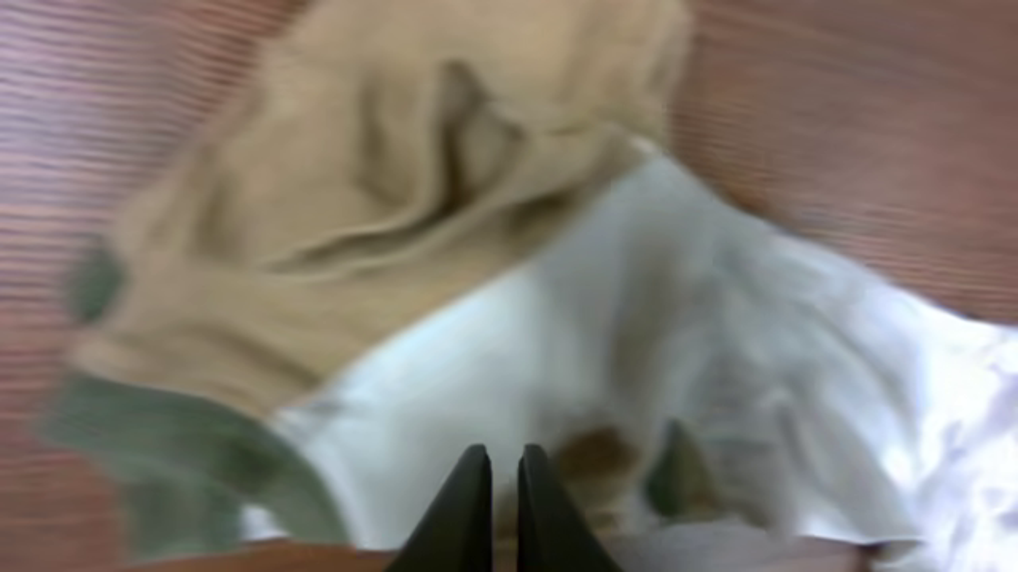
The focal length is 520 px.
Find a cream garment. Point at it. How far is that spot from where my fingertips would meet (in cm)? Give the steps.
Where the fingertips would meet: pixel (505, 469), depth ≈ 9.5 cm
Cream garment: pixel (684, 316), depth ≈ 16.1 cm
Ahead = object depth - fingertip depth = 16.1 - 9.5 = 6.6 cm
Right of the fingertips ≈ 5.5 cm
Down from the fingertips ≈ -2.4 cm
Total distance = √(ahead² + right² + down²) = √(6.6² + 5.5² + (-2.4)²) = 8.9 cm
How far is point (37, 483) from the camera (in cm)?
11.6
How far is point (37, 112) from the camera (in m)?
0.103
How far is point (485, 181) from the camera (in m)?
0.132
